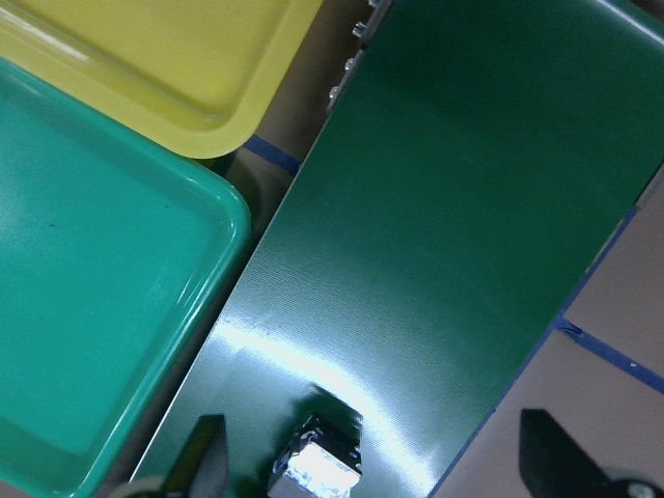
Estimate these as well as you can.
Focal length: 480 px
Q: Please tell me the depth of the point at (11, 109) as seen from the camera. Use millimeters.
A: 289mm.
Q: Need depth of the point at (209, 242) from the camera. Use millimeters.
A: 307mm.
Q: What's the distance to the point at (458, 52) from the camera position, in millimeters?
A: 220mm.
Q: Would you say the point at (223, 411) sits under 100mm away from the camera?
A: No.
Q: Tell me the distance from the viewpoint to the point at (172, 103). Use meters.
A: 0.282m.
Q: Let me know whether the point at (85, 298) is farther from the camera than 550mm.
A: No.
